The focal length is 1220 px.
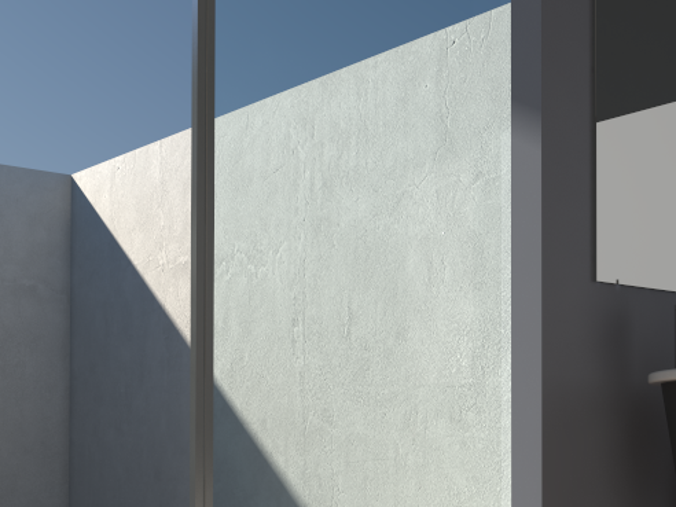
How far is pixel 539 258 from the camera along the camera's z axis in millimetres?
2941

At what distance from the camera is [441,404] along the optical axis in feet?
9.31

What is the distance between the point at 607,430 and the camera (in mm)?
3019

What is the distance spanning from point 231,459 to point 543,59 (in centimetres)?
126

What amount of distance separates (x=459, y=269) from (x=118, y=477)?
18.0 feet

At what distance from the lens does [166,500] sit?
7.41 meters

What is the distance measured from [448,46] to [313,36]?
406mm

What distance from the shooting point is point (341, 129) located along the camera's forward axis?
275 centimetres

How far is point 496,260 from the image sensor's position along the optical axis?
3006 mm

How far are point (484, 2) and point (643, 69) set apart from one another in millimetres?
481

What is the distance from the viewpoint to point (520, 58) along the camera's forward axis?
121 inches

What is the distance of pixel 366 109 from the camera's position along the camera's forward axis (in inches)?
110

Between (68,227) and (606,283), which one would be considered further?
(68,227)

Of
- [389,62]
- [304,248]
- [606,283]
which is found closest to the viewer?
[304,248]

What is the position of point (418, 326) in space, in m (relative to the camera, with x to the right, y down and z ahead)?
(0.19, 0.17, 2.82)

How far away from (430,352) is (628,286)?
62 cm

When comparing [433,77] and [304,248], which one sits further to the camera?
[433,77]

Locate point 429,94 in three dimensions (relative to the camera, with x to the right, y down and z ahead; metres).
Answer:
(0.21, -0.37, 2.93)

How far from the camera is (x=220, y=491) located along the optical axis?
7.97ft

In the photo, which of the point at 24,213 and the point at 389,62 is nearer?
the point at 389,62

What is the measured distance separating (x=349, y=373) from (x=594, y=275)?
743mm

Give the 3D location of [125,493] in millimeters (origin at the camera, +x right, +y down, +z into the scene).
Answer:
(-1393, 1567, 7826)

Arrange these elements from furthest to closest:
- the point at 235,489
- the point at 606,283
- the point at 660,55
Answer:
1. the point at 660,55
2. the point at 606,283
3. the point at 235,489
